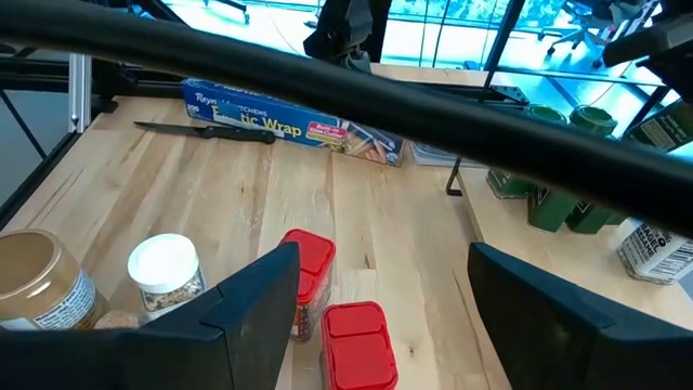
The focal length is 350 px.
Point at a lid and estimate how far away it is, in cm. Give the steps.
Pixel: (360, 355)
Edges: (324, 350), (390, 344)
Size in pixels = sqrt((390 - 324)**2 + (350 - 344)**2) = 66 px
Physical size ~ 4.7 cm
Distance from the camera = focal length * physical size / size in pixels = 350 * 4.7 / 66 = 24.9 cm
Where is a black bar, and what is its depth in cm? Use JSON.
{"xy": [35, 179], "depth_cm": 43.3}
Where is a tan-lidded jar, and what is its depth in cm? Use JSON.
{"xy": [51, 299], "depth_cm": 23.7}
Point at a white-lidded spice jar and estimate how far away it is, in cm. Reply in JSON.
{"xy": [165, 271], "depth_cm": 24.4}
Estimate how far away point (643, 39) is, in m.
0.281
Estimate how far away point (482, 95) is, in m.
0.676
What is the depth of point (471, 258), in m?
0.104
